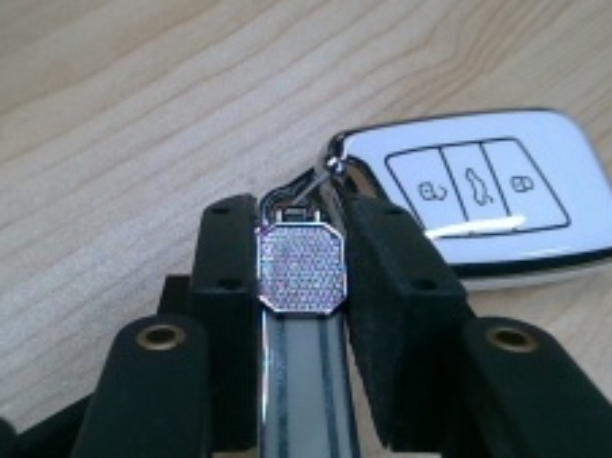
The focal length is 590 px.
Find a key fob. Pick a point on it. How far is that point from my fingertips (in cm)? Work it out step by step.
Where the fingertips would meet: at (294, 250), depth ≈ 11.4 cm
Key fob: at (496, 177), depth ≈ 12.8 cm
Forward = object depth - fingertip depth = 12.8 - 11.4 = 1.4 cm
Right of the fingertips ≈ 4.6 cm
Down from the fingertips ≈ -1.5 cm
Distance = sqrt(forward^2 + right^2 + down^2) = sqrt(1.4^2 + 4.6^2 + (-1.5)^2) = 5.0 cm
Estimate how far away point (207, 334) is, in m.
0.072
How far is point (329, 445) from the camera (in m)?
0.074
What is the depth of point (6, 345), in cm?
12.1
